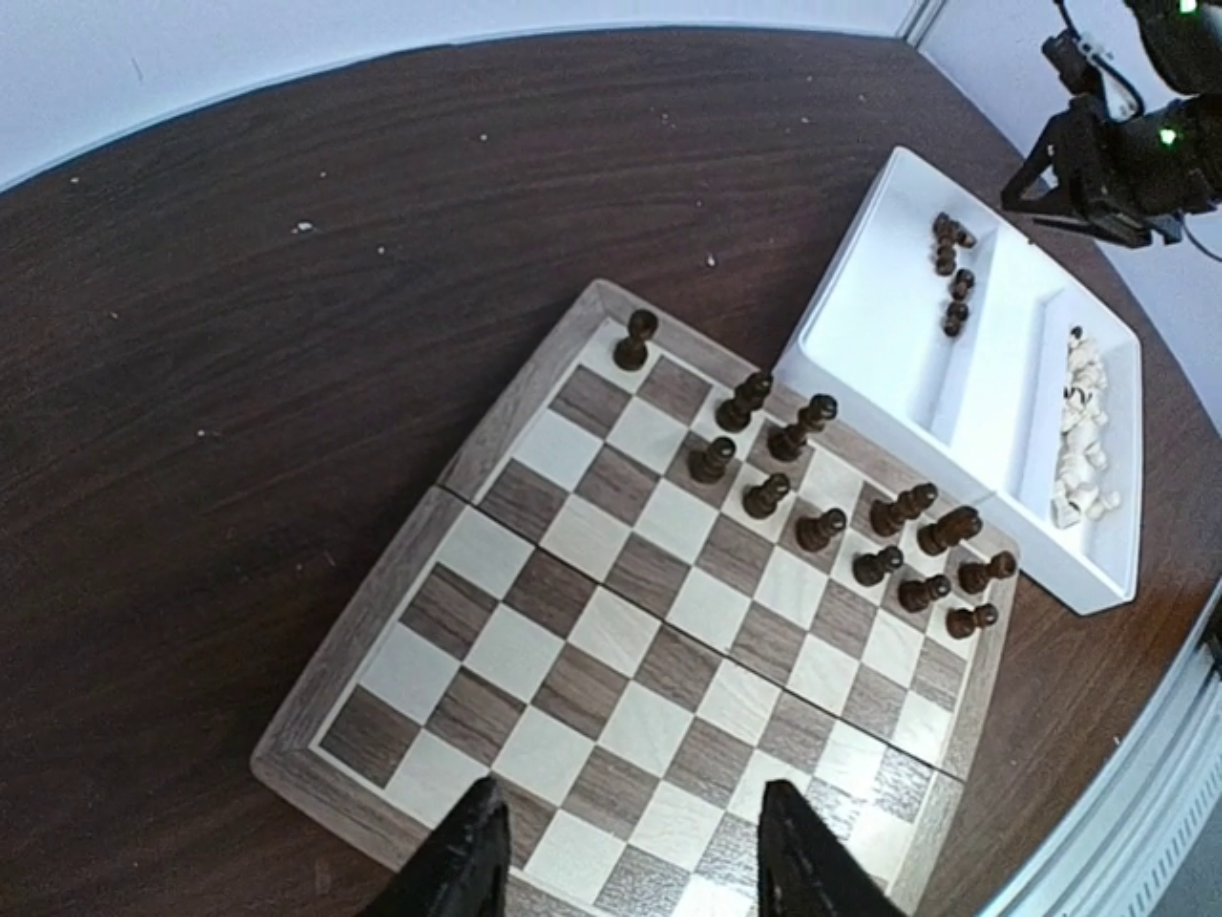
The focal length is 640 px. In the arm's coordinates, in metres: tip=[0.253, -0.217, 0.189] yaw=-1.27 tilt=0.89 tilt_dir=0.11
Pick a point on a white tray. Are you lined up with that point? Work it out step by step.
White tray: at (965, 409)
Spot straight below the gripper: (546, 782)
Offset right in the picture ≈ 0.261 m
Offset up in the picture ≈ 0.215 m
Picture right, in the arm's axes = (cos(yaw), sin(yaw)) = (cos(-1.27), sin(-1.27)) = (0.296, -0.955)
Picture up, in the arm's axes = (-sin(yaw), cos(yaw)) = (0.955, 0.296)
Move = offset right * picture right + offset up * picture up = 0.261 * (0.296, -0.955) + 0.215 * (0.955, 0.296) = (0.283, -0.186) m
Goal = tip + move = (0.253, -0.217) + (0.283, -0.186) = (0.536, -0.403) m
Distance to move = sqrt(0.283^2 + (-0.186)^2) = 0.339 m
Lined up (within 0.02 m)? 0.339 >= 0.02, so no
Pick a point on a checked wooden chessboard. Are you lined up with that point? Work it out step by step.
Checked wooden chessboard: at (579, 625)
Spot straight below the gripper: (546, 782)
Offset right in the picture ≈ 0.010 m
Offset up in the picture ≈ 0.064 m
Picture right, in the arm's axes = (cos(yaw), sin(yaw)) = (cos(-1.27), sin(-1.27)) = (0.296, -0.955)
Picture up, in the arm's axes = (-sin(yaw), cos(yaw)) = (0.955, 0.296)
Move = offset right * picture right + offset up * picture up = 0.010 * (0.296, -0.955) + 0.064 * (0.955, 0.296) = (0.064, 0.009) m
Goal = tip + move = (0.253, -0.217) + (0.064, 0.009) = (0.317, -0.208) m
Distance to move = sqrt(0.064^2 + 0.009^2) = 0.065 m
Lined up (within 0.02 m)? 0.065 >= 0.02, so no
